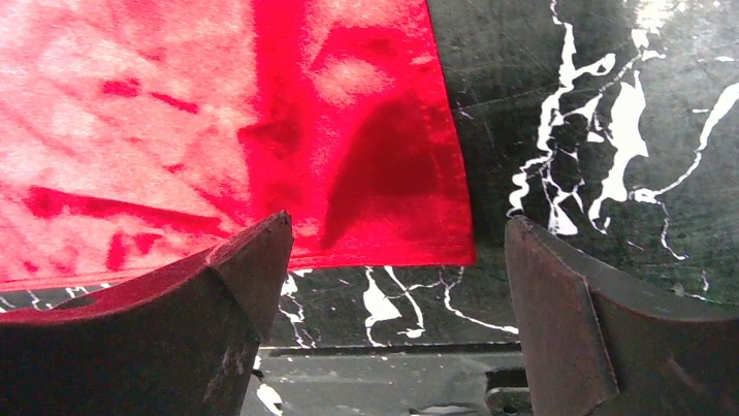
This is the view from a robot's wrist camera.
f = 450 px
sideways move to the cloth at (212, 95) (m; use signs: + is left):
0.06
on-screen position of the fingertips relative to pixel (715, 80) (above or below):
below
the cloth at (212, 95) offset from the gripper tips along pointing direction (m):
0.04
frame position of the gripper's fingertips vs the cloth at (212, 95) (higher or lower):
lower
